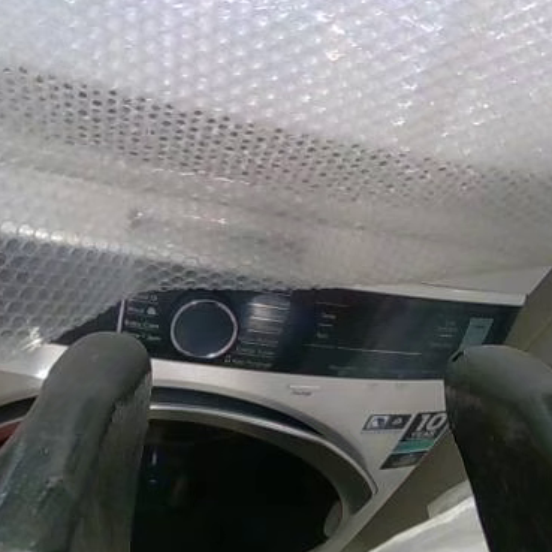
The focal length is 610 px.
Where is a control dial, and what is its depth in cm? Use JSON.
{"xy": [204, 328], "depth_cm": 46.2}
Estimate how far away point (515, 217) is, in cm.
39.4
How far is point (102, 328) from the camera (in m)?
0.436
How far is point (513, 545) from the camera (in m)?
0.077
